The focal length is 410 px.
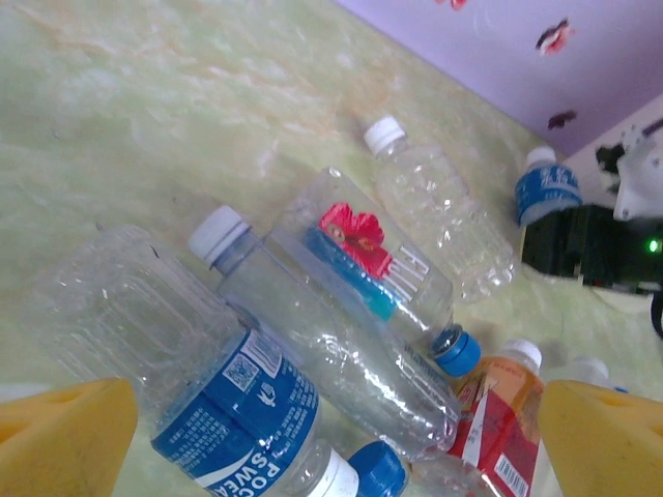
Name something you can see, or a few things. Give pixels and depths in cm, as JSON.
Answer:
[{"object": "heaped bottles", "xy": [342, 331], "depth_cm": 21.4}]

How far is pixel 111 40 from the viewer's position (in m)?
0.27

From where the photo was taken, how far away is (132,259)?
0.16 m

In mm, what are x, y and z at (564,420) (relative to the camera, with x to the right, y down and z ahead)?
(48, 36, 83)

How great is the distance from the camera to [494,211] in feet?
1.46

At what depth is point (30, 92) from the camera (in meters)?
0.23

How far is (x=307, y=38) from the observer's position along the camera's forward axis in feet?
1.28

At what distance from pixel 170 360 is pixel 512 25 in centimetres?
54.9

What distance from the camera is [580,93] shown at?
580 mm

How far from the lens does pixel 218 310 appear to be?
0.587 feet

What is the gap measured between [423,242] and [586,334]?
260mm

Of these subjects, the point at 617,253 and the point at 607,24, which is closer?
the point at 617,253

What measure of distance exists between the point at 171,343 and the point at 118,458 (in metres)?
0.07

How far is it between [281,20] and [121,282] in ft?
1.06

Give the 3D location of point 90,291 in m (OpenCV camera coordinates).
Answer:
(-0.091, 0.016, 0.152)

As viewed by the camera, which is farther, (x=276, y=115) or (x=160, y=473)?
(x=276, y=115)

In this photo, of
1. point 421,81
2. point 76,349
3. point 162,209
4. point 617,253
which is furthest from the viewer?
point 421,81

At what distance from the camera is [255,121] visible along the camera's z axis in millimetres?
311
